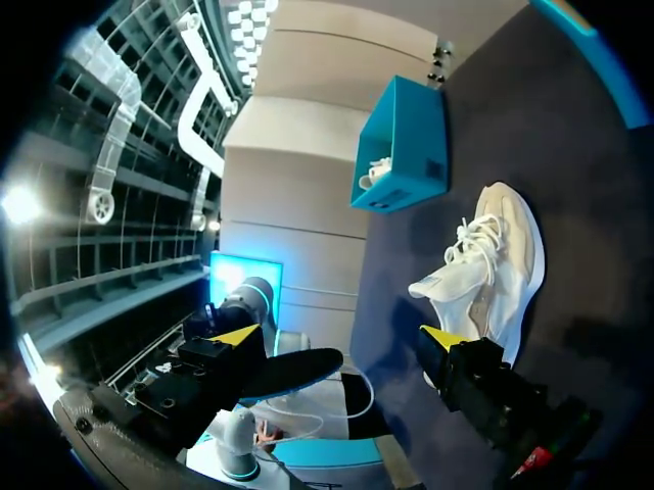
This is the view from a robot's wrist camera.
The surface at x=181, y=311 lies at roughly 5.22 metres from the camera.
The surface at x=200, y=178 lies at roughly 5.35 metres from the camera.
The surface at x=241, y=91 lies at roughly 4.68 metres from the camera.
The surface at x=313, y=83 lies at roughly 1.59 metres from the camera.
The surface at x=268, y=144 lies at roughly 1.52 metres from the camera.
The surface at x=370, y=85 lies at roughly 1.61 metres from the camera.
